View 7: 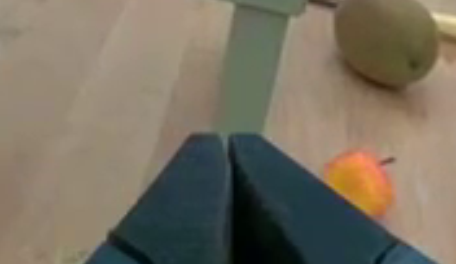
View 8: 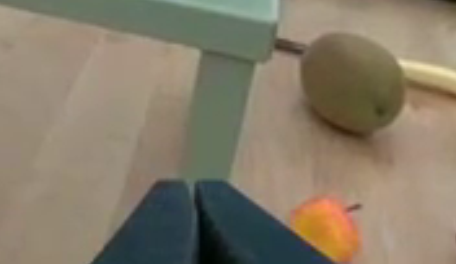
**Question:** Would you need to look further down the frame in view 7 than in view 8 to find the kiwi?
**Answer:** no

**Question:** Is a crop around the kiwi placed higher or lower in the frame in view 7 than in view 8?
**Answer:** higher

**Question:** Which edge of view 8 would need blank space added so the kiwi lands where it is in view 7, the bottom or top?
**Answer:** bottom

